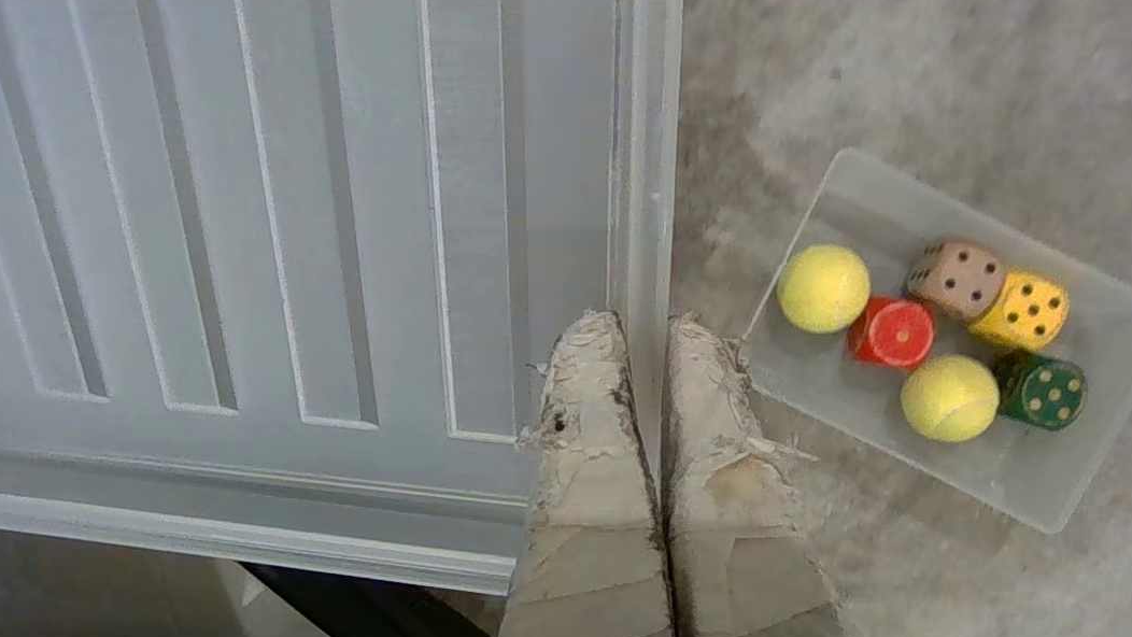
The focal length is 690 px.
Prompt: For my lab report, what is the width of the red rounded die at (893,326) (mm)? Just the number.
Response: 58

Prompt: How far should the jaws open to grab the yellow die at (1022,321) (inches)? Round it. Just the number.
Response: 2

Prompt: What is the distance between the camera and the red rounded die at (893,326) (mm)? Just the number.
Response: 503

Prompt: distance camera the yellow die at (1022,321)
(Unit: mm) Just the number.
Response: 497

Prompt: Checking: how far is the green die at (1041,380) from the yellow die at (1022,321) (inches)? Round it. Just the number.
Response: 2

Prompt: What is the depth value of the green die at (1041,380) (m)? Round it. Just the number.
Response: 0.50

